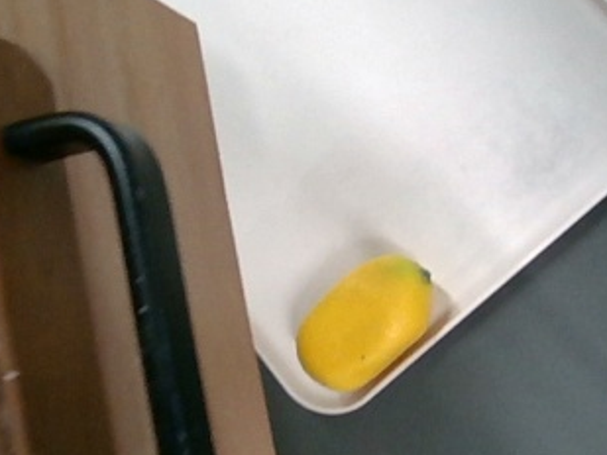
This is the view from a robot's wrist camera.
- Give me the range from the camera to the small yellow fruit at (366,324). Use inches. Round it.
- 15in
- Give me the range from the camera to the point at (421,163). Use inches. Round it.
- 16in
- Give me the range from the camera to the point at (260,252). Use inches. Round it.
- 18in
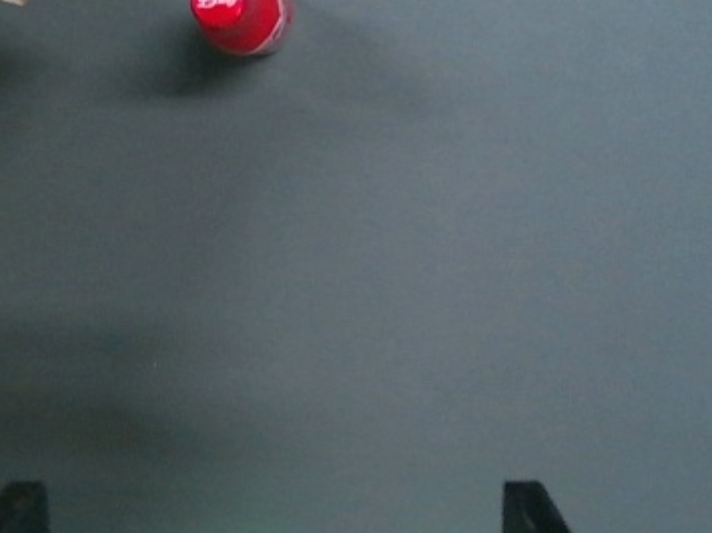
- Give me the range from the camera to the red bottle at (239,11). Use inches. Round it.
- 15in
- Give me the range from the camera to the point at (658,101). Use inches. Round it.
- 23in
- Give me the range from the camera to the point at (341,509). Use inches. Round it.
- 26in
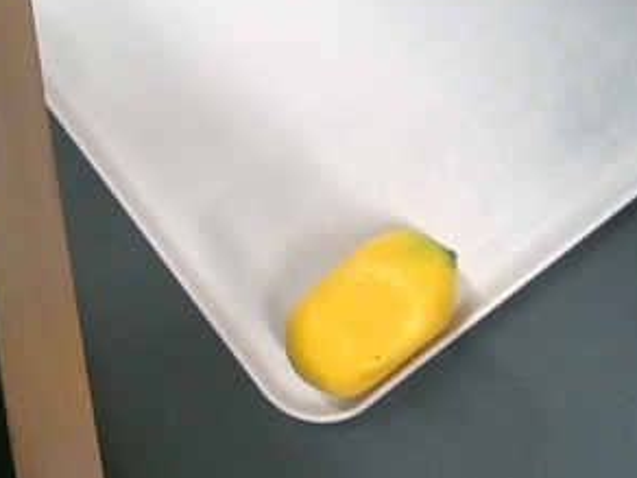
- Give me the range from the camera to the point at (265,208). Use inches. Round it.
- 16in
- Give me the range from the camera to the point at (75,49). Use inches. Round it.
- 16in
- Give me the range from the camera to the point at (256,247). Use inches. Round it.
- 16in
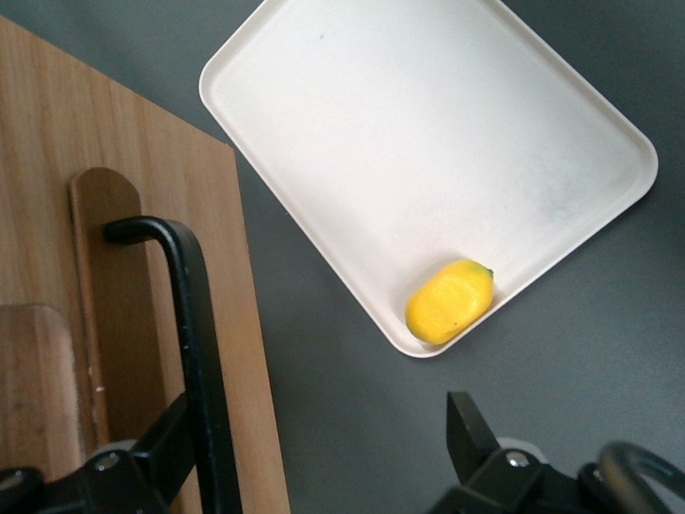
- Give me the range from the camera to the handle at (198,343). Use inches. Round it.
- 5in
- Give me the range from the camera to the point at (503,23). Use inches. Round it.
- 14in
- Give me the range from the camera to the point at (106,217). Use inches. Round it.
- 6in
